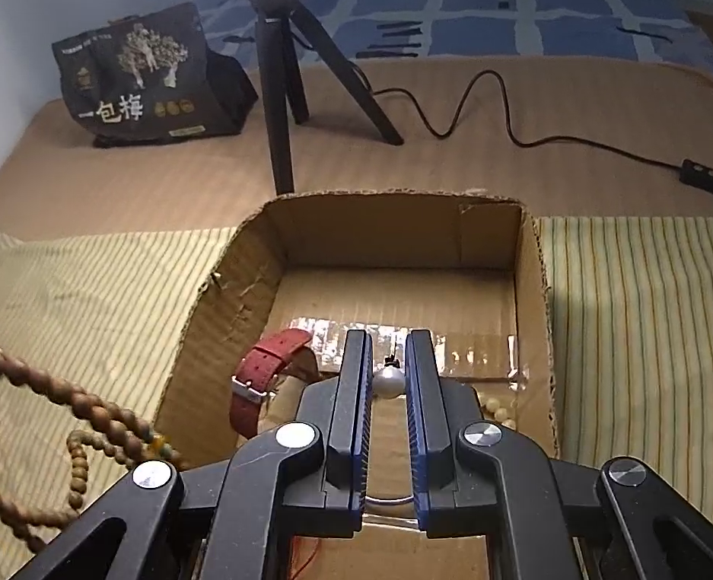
Query: Give the pixel coordinates of the box.
Result: <398, 220>
Query: Along the optical axis, what's the offset from point <338, 320> to point <55, 90>? Report lengths in inches.
Result: 14
Query: For this image, determine the depth of the black bag. Report lengths in inches.
Result: 17
Query: what is distance of point <451, 12> to the camera
Report lengths in inches.
Result: 23
Query: Give a pixel on a red watch strap, and its distance along the optical axis in inches.
Result: <268, 372>, 8 inches
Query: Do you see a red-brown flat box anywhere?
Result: No.
